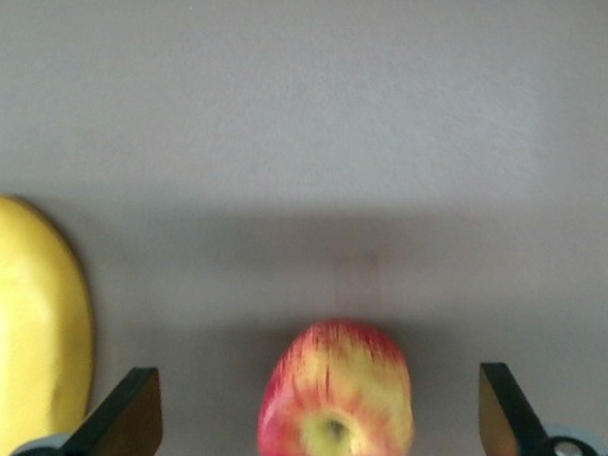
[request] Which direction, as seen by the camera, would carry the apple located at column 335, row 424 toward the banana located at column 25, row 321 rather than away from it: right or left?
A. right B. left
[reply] B.
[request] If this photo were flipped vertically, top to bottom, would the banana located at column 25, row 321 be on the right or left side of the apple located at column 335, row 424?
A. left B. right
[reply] A.
